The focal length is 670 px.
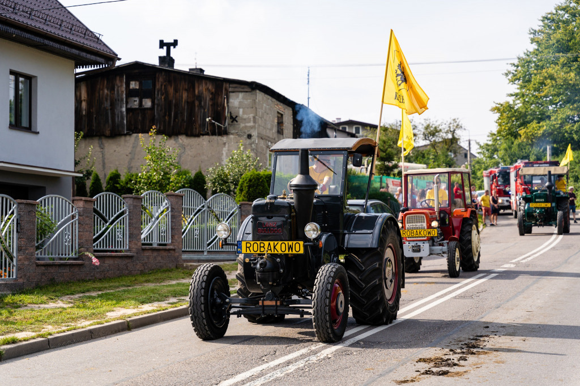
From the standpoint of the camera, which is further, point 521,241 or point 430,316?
point 521,241

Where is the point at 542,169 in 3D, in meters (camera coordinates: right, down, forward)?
(11.13, -1.03, 29.28)

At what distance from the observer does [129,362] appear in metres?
7.04

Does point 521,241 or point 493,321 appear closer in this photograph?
point 493,321

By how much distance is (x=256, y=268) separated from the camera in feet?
25.4

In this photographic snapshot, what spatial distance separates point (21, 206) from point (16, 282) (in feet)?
4.60

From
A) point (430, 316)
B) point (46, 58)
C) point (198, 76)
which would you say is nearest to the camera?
point (430, 316)

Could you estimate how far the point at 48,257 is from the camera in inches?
512

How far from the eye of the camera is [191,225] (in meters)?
18.3

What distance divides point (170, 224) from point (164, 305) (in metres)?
6.15

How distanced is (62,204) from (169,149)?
692 inches

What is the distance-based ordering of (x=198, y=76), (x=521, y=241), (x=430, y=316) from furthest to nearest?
(x=198, y=76) → (x=521, y=241) → (x=430, y=316)

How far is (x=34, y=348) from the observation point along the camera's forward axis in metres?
7.82

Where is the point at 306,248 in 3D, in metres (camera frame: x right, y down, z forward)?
(0.19, 0.66, 7.93)

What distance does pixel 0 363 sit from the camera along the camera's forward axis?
23.8 feet

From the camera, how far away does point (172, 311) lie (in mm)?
10508

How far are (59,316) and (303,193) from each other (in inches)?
168

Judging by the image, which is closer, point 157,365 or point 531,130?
point 157,365

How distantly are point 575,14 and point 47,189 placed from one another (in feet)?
160

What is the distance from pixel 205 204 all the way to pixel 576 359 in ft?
43.7

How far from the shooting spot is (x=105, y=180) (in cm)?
3519

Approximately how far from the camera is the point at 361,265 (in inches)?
339

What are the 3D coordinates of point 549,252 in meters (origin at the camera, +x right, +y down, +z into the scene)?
(8.24, 1.88, 21.16)
